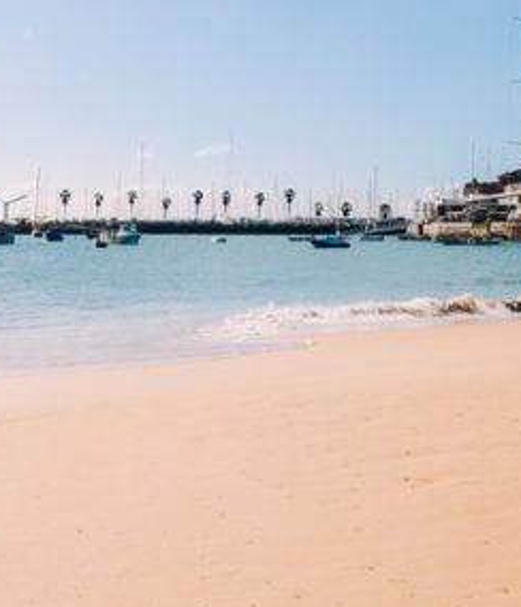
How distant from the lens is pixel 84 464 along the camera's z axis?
10588 mm

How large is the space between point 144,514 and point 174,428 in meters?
3.66

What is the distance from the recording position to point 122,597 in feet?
22.0

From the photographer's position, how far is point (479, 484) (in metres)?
9.23

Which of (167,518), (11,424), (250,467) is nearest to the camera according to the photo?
(167,518)

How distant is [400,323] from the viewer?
2971 cm

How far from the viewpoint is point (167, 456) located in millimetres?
10832

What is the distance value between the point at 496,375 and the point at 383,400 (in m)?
3.18

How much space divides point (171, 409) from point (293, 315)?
21450 mm

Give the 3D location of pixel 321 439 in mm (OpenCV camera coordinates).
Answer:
(676, 1490, 11366)

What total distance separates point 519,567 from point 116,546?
2.94 metres

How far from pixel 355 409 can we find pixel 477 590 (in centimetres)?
665

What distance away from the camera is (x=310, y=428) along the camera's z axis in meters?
12.0

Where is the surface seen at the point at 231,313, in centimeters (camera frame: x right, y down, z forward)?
(-104, 36, 3818)

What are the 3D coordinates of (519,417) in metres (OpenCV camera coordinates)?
(3.10, 1.37, 12.24)

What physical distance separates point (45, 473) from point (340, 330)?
18.5m

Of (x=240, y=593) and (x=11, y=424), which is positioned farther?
(x=11, y=424)

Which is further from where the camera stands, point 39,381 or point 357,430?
point 39,381

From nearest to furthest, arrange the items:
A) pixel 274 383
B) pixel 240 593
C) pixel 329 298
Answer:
pixel 240 593, pixel 274 383, pixel 329 298

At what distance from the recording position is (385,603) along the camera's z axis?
6.42 meters

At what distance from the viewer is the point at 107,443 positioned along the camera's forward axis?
38.1 feet

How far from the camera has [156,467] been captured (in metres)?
10.4

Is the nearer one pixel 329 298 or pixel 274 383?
pixel 274 383
